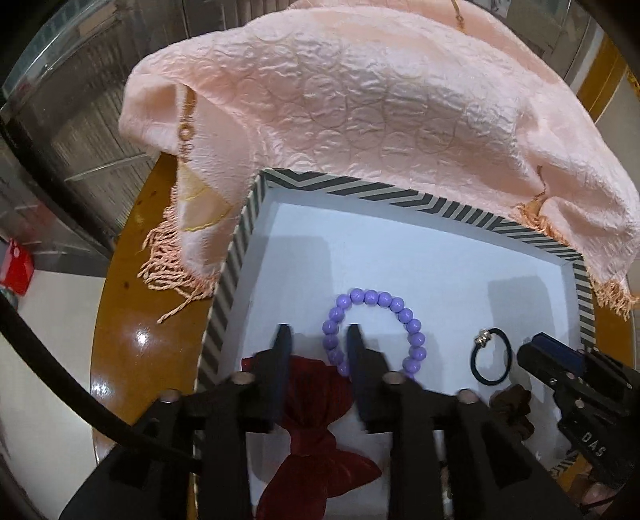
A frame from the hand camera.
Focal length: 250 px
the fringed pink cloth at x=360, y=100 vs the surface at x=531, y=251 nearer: The fringed pink cloth at x=360, y=100
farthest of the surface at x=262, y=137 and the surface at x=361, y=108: The surface at x=262, y=137
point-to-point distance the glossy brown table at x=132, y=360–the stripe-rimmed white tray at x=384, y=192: 0.22 m
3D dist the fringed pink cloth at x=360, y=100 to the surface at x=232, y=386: 0.17 m
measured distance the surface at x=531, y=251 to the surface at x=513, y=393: 0.14 m
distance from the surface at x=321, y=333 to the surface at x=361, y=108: 0.15 m
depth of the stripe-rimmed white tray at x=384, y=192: 0.15 m
